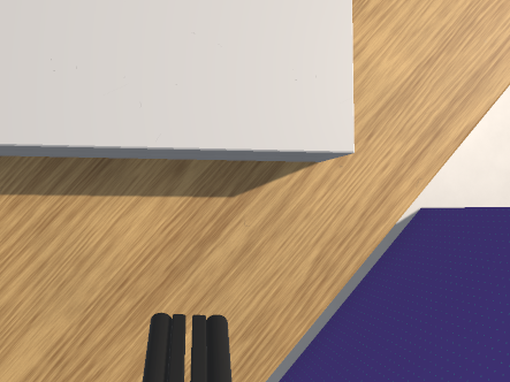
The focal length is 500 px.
Prompt: how far to strafe and how far to raise or lower to aim at the box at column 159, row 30
In centimetres, please.
Response: left: 2.0, up: 2.6

Prompt: The surface at column 258, row 169 and the surface at column 485, row 10, which one is more close to the robot fingers?
Response: surface at column 258, row 169

Prompt: Guess how far the box is from the lens. In centimetres, please. Leave out the unit.
Response: 26.1

